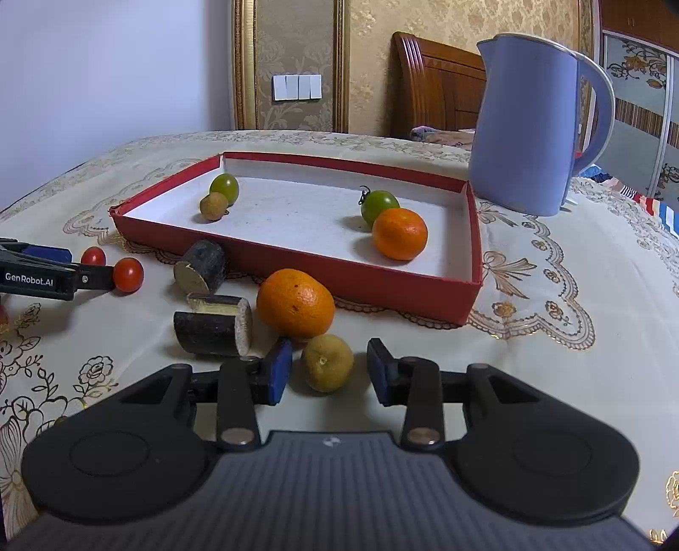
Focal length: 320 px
<question>If the orange at pixel (293, 303) were shoved sideways into the blue kettle, which side of the orange at pixel (293, 303) would take the hit, right or left, as the camera sees it?</question>
<answer>Right</answer>
<question>Which side of the blue kettle needs a block so the orange at pixel (293, 303) can't slide sideways into it, right or left, from the camera's view?</question>
<answer>Left</answer>
